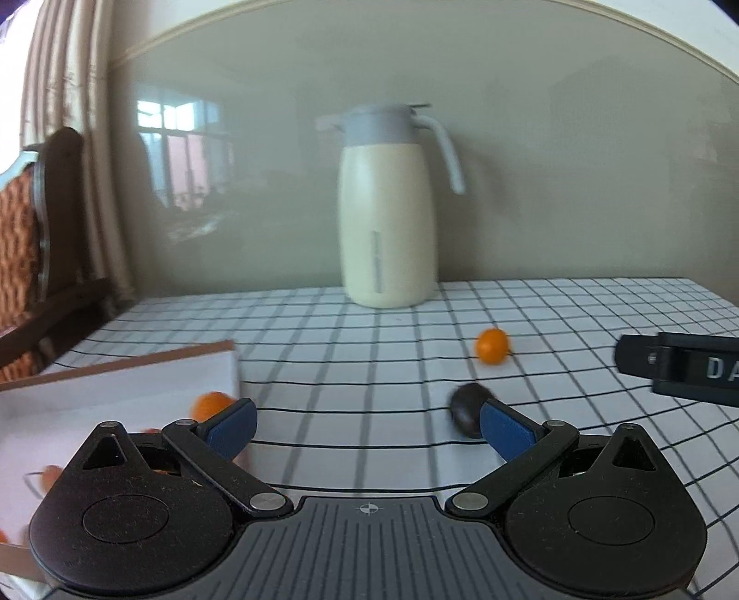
**Can you tell how far the surface at (236, 212) is from the camera?
Options: 56.6 cm | 26.9 cm | 39.0 cm**
56.6 cm

**Estimate the distance between the camera and the surface at (124, 107).
Options: 95.9 cm | 24.6 cm | 48.5 cm | 189.6 cm**
48.5 cm

**Let me know the depth of the surface at (626, 105).
Options: 42.0 cm | 22.2 cm**
42.0 cm

